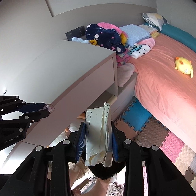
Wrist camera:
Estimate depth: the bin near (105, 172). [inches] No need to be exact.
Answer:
23 in
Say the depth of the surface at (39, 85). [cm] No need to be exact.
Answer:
31 cm
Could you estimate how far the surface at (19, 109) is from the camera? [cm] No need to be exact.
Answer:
13 cm
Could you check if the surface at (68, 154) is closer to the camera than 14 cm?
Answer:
yes
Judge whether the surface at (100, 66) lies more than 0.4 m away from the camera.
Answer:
no
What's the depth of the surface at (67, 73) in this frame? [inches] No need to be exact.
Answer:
12 in
